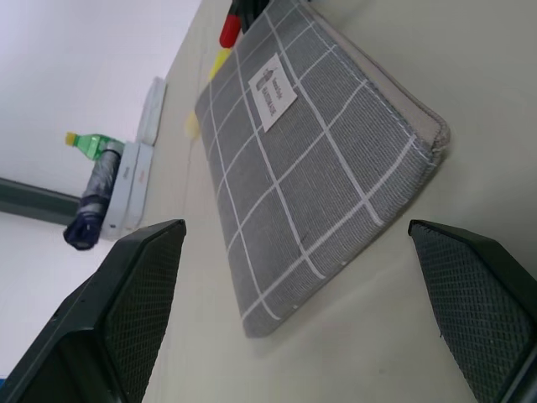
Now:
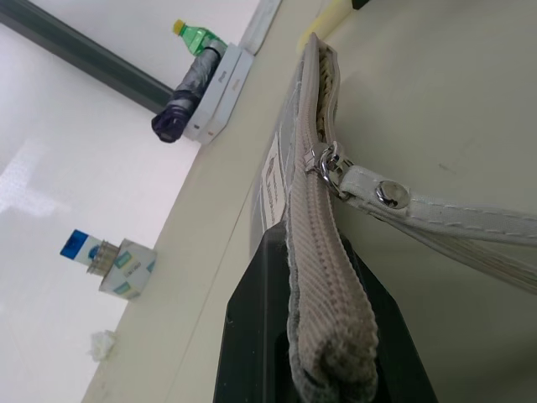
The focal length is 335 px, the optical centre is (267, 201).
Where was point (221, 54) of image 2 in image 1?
[121, 153]
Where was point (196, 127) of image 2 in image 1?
[112, 226]
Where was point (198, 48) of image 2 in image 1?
[96, 153]
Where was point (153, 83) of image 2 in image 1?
[57, 196]
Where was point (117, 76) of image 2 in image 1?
[13, 200]
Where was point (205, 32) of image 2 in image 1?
[99, 137]
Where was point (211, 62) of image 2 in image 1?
[112, 162]
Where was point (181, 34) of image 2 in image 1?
[75, 144]
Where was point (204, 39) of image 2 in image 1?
[100, 143]
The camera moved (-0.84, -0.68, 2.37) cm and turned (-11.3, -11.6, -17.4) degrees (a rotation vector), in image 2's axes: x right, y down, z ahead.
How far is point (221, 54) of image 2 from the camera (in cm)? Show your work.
Same point in image 1: (121, 153)
Lens distortion: small
Without the rotation = (121, 153) rotated by (11.3, 11.6, 17.4) degrees = (220, 56)
Parallax in y = 56 − 54 = 2 px, too small to triangulate
Depth by eye ≈ 60.8 cm
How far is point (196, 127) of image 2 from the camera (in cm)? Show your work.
Same point in image 1: (112, 226)
Lens distortion: small
Without the rotation = (112, 226) rotated by (11.3, 11.6, 17.4) degrees = (195, 126)
Parallax in x = 195 − 196 = -1 px, too small to triangulate
Depth by eye ≈ 55.0 cm
